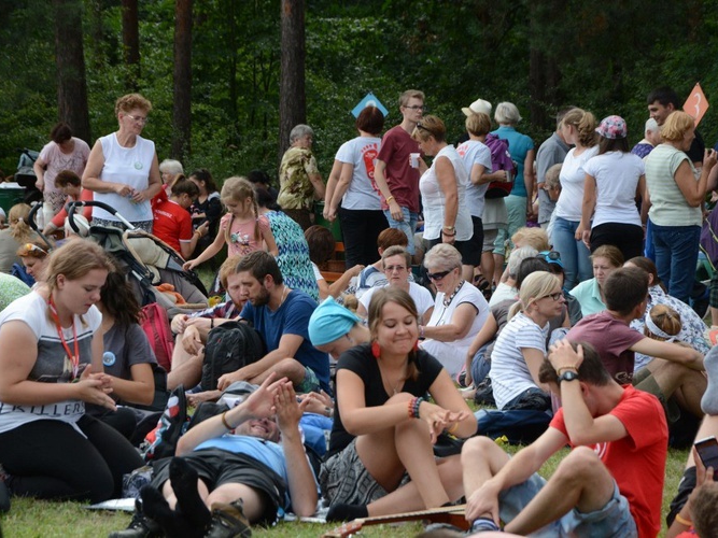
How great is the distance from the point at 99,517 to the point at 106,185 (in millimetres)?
8489

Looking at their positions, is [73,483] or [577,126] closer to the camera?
[73,483]

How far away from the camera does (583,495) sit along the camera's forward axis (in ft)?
25.0

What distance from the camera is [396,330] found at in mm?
9343

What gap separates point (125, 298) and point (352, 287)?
18.9ft

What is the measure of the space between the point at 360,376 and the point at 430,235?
840cm

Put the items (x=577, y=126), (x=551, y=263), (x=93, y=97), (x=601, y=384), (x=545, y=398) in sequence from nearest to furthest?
(x=601, y=384), (x=545, y=398), (x=551, y=263), (x=577, y=126), (x=93, y=97)

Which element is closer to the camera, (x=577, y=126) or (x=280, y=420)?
(x=280, y=420)

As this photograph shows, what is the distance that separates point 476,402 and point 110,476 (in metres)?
3.84

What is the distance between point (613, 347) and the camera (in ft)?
35.9

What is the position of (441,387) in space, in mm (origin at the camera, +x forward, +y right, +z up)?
(9571, 373, -536)

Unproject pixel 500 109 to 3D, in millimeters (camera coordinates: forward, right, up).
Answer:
(21851, 1450, 1644)

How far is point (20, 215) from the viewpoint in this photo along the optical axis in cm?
2061

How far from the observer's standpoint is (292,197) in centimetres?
2421

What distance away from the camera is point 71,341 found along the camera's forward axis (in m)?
10.1

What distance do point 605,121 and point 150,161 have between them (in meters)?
4.11

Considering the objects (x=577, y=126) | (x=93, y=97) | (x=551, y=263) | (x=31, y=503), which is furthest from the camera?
(x=93, y=97)

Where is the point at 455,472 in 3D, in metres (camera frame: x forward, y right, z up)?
(9.31, 0.42, -0.89)

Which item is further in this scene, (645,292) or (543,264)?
(543,264)

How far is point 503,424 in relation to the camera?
11.9 m

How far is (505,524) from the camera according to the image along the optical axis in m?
8.14

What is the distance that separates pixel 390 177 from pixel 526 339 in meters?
6.83

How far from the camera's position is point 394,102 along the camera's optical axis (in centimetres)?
3600
